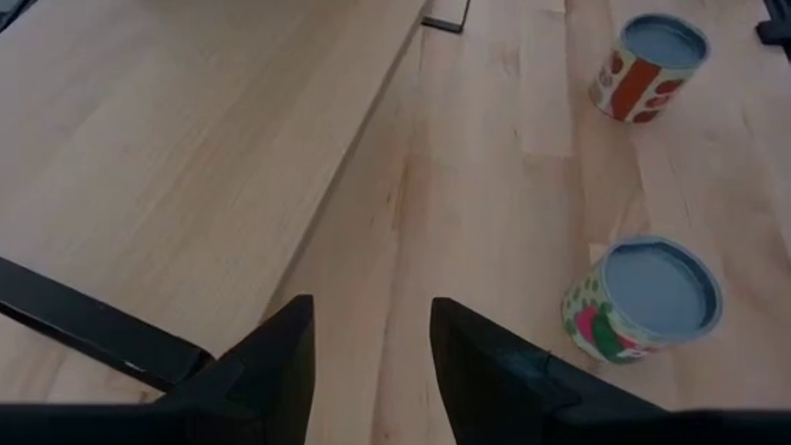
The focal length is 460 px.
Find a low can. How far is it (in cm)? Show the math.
Pixel: (656, 59)
Opposite edges: (617, 42), (677, 92)
Apparent size = √((677 - 617)² + (92 - 42)²) = 78 px
Physical size ≈ 6.1 cm
Depth = focal length · physical size / apparent size = 460 · 6.1 / 78 = 36.0 cm
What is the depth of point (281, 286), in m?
0.170
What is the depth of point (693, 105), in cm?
39.6
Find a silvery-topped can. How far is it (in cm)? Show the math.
Pixel: (641, 307)
Opposite edges: (618, 241), (657, 350)
Apparent size = √((657 - 618)² + (350 - 241)²) = 116 px
Physical size ≈ 6.4 cm
Depth = focal length · physical size / apparent size = 460 · 6.4 / 116 = 25.4 cm
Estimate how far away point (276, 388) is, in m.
0.063
